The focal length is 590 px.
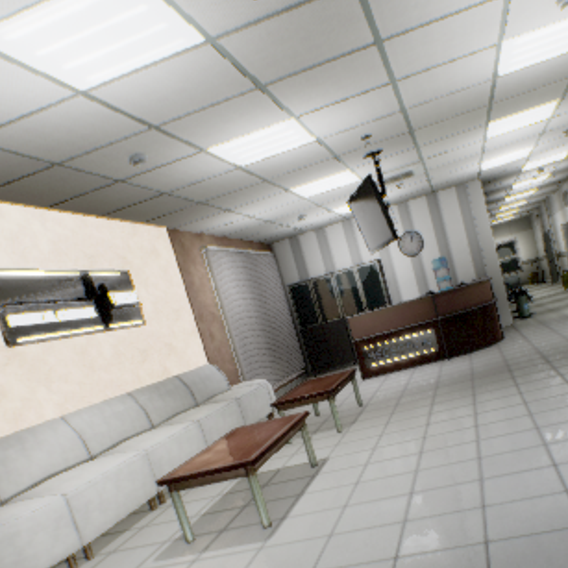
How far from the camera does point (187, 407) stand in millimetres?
7960

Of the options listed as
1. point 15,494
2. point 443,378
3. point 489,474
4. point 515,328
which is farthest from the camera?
point 515,328

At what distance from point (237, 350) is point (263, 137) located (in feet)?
16.1

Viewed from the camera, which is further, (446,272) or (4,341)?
(446,272)

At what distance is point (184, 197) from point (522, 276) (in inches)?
1003

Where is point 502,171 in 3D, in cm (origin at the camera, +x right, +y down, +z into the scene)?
(478, -235, 1305)

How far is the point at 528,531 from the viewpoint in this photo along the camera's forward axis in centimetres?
283

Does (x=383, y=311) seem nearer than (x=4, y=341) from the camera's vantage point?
No

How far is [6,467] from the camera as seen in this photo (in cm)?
499

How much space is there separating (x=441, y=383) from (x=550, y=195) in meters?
16.3

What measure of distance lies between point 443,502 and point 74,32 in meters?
3.56

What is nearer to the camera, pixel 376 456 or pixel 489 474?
pixel 489 474

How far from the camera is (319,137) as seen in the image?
282 inches

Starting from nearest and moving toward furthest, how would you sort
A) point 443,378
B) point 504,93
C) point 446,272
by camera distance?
point 504,93, point 443,378, point 446,272

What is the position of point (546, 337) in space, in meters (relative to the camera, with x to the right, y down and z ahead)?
(4.43, 0.92, 9.54)

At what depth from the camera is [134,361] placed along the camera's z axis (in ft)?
25.4

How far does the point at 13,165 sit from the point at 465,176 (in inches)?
363

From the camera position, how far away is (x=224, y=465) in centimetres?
419

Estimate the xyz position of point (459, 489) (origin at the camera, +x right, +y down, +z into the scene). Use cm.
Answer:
(120, 140, 374)

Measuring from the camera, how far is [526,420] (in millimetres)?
4928

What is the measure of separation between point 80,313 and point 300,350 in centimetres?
768

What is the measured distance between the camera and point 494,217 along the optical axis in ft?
82.2

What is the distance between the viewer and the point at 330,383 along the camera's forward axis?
7.21m
